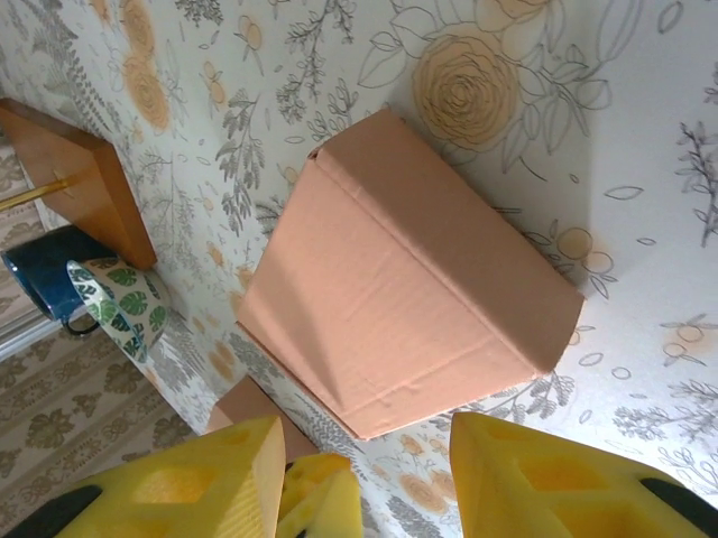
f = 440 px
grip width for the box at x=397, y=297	9.6 centimetres
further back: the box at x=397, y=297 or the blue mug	the blue mug
